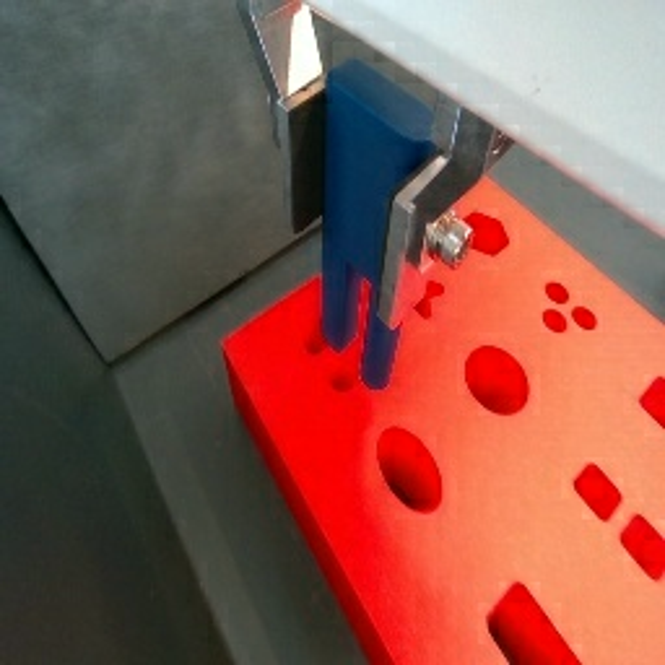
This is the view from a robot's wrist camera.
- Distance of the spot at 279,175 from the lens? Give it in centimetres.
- 33.3 cm
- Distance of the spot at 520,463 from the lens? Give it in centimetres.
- 20.4 cm
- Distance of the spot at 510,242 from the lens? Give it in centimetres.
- 28.3 cm
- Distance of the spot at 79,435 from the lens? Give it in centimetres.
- 19.4 cm
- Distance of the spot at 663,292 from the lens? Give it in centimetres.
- 33.4 cm
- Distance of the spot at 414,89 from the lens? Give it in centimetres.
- 39.4 cm
